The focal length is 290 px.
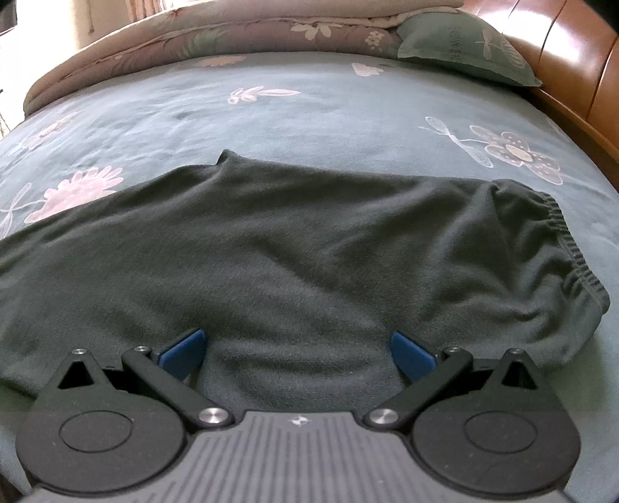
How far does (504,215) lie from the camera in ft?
0.59

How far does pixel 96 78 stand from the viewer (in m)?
0.70

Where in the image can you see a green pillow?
(465, 42)

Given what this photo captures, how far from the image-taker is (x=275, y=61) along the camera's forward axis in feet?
1.84

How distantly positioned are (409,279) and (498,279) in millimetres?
66

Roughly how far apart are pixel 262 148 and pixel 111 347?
22.4 cm

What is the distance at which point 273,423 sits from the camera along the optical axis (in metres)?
0.06

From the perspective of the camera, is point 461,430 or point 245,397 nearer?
point 461,430

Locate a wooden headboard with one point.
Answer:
[571,66]

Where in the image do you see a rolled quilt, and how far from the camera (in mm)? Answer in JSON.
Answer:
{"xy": [216, 35], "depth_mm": 647}

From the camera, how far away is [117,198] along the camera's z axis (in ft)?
0.66

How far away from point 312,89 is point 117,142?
1.002ft

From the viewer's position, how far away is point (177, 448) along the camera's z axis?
45 mm

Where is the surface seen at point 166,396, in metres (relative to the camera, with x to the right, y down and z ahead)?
(-0.034, 0.033, 0.063)

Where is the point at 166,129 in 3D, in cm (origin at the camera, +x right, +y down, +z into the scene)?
(-18.1, -18.5, 32.8)

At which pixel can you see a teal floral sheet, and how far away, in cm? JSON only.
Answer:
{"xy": [327, 112], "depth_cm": 33.4}

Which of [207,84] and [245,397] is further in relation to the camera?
[207,84]

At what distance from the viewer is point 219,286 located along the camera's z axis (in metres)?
0.16

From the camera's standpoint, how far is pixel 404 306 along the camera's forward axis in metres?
0.15

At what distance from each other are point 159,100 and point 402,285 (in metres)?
0.52

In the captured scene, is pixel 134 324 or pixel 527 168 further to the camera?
pixel 527 168
